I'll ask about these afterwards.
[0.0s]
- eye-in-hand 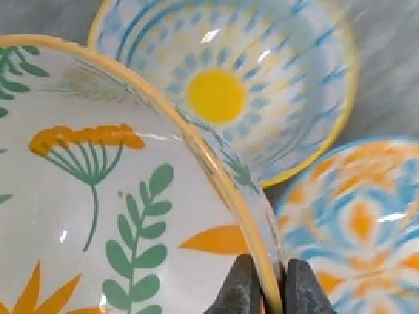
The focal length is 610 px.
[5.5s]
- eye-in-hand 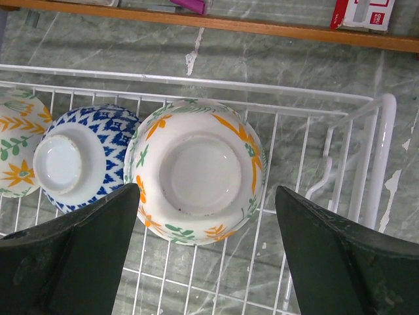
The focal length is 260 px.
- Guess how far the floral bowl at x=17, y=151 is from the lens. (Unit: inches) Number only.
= 9.6
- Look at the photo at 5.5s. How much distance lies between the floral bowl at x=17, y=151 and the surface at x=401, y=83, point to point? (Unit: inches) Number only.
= 14.5
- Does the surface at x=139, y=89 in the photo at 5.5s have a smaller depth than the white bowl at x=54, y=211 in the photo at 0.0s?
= No
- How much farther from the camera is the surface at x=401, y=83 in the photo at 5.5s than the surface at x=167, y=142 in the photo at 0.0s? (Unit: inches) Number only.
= 2.4
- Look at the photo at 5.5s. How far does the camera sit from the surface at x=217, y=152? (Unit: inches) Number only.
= 6.6
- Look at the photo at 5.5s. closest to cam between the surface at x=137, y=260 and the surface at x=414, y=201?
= surface at x=414, y=201
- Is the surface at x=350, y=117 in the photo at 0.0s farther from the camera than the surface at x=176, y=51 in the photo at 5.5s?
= Yes
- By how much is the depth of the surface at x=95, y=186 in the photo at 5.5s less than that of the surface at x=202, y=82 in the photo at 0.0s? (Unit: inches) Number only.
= 4.9
